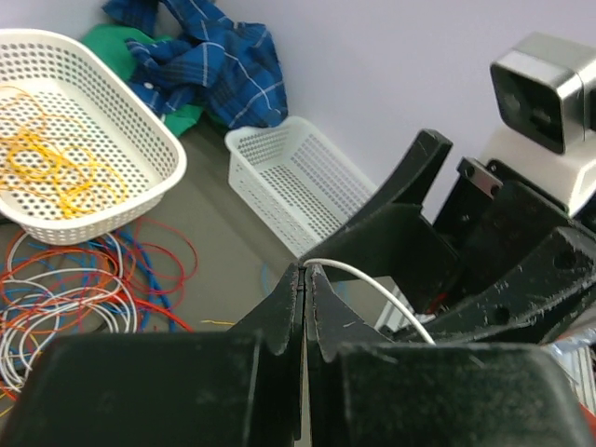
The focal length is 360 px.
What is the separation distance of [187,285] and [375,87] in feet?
1.663

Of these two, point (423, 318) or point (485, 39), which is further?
point (485, 39)

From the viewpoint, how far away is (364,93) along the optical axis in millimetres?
728

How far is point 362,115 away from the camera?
75.0 centimetres

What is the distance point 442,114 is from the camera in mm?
666

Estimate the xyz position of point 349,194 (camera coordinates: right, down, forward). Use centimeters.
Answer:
(10.5, -6.7, 81.4)

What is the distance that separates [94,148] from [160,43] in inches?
8.79

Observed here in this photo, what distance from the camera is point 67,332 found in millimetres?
425

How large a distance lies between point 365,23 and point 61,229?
603mm

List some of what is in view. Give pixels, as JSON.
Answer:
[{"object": "thin white cable", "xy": [372, 284]}]

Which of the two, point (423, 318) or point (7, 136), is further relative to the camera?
point (7, 136)

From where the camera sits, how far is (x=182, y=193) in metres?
0.652

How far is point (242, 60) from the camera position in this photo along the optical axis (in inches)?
26.87

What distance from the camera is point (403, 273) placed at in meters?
0.239

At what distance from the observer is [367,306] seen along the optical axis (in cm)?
71.2

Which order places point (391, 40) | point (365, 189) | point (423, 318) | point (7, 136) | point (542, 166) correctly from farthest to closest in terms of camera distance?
point (365, 189) → point (391, 40) → point (7, 136) → point (423, 318) → point (542, 166)

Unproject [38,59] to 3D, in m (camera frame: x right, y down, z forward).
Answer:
(-0.428, -0.267, 0.583)

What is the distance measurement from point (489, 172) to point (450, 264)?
5.4 cm
